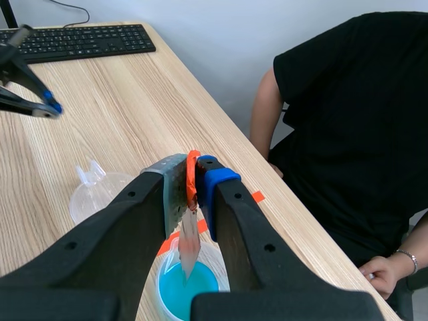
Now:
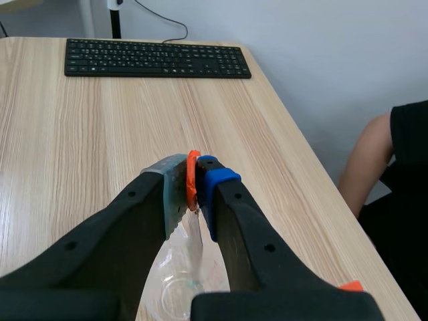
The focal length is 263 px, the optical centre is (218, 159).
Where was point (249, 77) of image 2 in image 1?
[154, 50]
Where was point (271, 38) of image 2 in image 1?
[169, 12]
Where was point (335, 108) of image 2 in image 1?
[238, 68]
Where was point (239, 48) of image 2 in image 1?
[140, 25]
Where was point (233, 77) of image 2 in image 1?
[138, 52]
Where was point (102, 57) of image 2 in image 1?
[0, 47]
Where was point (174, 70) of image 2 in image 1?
[80, 51]
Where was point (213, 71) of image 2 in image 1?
[119, 48]
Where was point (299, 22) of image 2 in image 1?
out of view
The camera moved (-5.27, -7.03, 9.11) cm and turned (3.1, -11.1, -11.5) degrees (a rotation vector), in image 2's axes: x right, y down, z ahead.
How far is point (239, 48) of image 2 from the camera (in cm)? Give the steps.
In image 1: (140, 25)
Lens distortion: small
Without the rotation = (140, 25) rotated by (-3.1, 11.1, 11.5) degrees = (219, 39)
Shift in x = 219 − 239 = -20 px
Pixels from centre = 219 − 218 = 1 px
Depth = (focal length × move right − pixels from centre × move ahead) / shift = (263 × (-5.27) − 1 × 9.11) / (-20) = (-1386.01 − 9.11) / (-20) = -1395.12 / (-20) = 69.8 cm
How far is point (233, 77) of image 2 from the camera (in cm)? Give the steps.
In image 1: (138, 52)
Lens distortion: small
Without the rotation = (138, 52) rotated by (-3.1, 11.1, 11.5) degrees = (212, 63)
Shift in x = 212 − 233 = -21 px
Pixels from centre = 212 − 218 = -6 px
Depth = (focal length × move right − pixels from centre × move ahead) / shift = (263 × (-5.27) − (-6) × 9.11) / (-21) = (-1386.01 − (-54.66)) / (-21) = -1331.35 / (-21) = 63.4 cm
